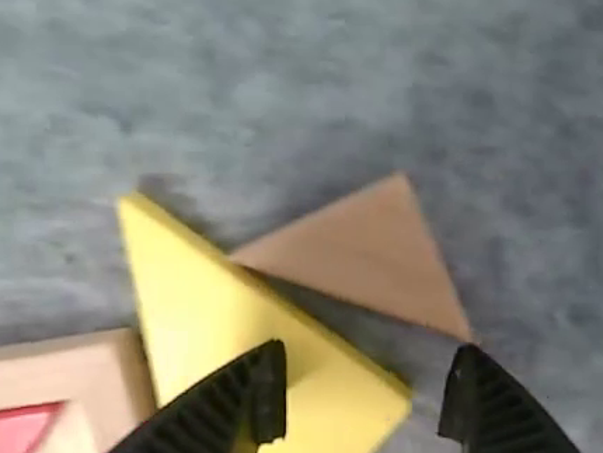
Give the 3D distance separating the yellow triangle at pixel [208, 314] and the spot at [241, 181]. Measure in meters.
0.026 m.

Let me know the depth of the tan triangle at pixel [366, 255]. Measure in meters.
0.120 m.

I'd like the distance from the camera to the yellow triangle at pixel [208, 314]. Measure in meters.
0.121 m.

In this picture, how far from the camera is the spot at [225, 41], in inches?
4.6 in.

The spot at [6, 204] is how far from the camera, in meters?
0.126 m.

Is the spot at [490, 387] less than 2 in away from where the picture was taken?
No.

